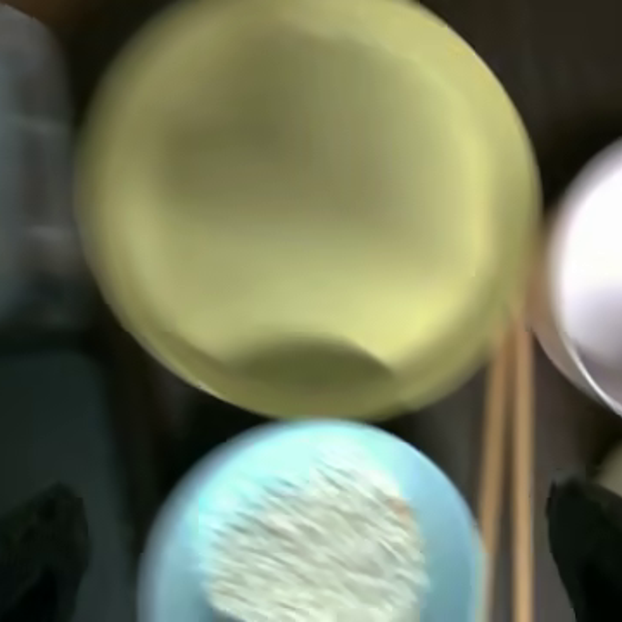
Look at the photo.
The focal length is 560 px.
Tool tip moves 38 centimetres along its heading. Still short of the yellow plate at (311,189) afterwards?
Nope
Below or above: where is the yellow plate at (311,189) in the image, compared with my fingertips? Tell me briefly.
In the image, the yellow plate at (311,189) is above the fingertips.
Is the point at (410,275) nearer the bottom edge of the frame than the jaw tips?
Nope.
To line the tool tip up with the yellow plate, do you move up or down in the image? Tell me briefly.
Up.
